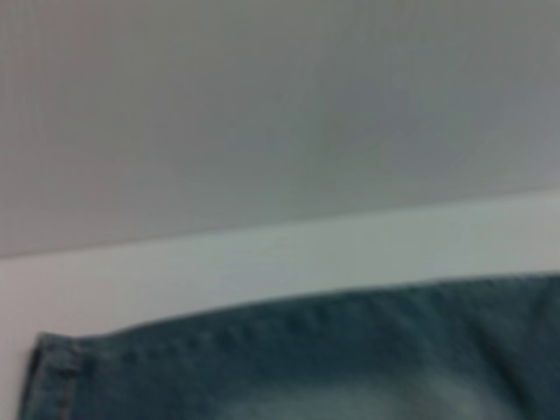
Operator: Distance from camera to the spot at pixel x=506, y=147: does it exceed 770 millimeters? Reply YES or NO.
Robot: NO
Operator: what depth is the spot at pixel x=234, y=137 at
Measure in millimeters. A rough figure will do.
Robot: 387 millimeters
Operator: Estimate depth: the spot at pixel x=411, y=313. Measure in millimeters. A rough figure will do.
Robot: 385 millimeters
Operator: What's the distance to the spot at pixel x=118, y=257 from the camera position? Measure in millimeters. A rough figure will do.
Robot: 404 millimeters
